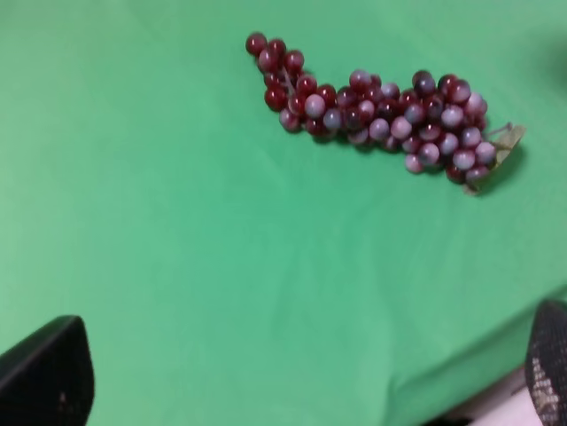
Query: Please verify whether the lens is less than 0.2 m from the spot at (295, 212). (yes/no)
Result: no
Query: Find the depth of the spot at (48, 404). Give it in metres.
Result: 0.097 m
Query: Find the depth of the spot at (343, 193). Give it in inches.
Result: 18.8 in
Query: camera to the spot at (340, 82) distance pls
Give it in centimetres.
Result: 52.2 cm
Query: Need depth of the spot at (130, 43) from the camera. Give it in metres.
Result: 0.511 m
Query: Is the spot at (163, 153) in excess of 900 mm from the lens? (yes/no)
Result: no
